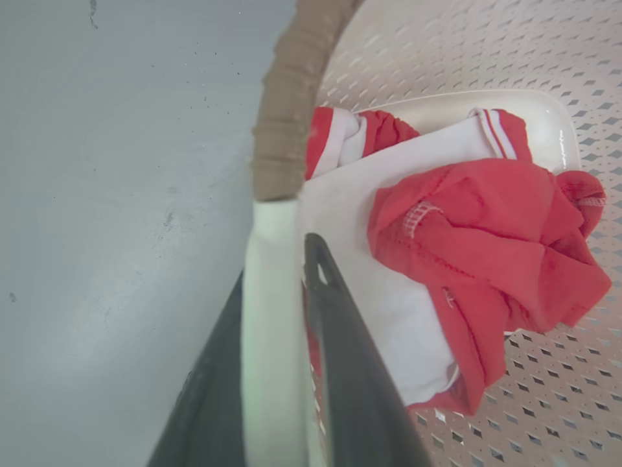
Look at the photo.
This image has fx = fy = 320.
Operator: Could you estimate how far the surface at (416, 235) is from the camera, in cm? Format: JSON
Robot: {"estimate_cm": 14.8}
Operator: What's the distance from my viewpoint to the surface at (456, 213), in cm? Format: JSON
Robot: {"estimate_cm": 15.4}
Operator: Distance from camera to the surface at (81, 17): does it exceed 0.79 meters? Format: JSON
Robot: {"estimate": false}
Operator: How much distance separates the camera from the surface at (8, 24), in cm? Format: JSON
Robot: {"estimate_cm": 35.0}
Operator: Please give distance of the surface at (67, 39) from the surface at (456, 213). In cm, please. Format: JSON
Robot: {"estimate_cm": 47.9}
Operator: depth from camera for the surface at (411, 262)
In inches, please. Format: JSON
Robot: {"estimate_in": 6.0}
